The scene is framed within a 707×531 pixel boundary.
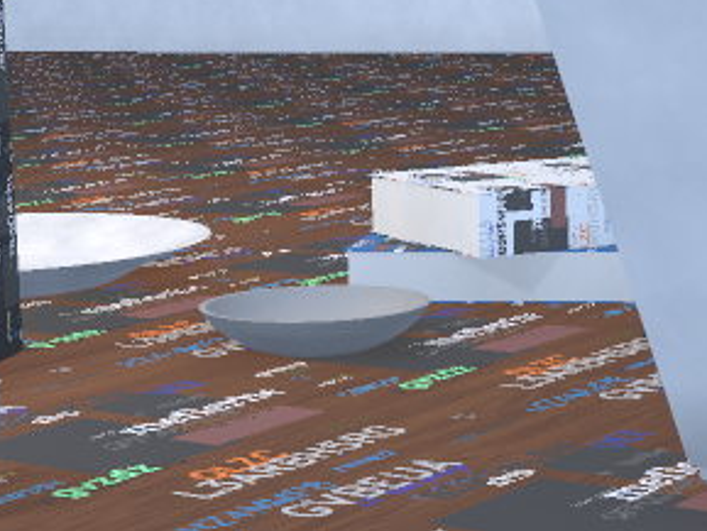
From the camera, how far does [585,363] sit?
974 mm

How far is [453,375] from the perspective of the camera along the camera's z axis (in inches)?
37.60

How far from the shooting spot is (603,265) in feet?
3.699

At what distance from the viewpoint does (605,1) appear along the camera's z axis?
62.7 cm

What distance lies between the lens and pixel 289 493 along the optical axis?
29.83 inches

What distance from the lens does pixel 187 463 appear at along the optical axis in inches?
31.71
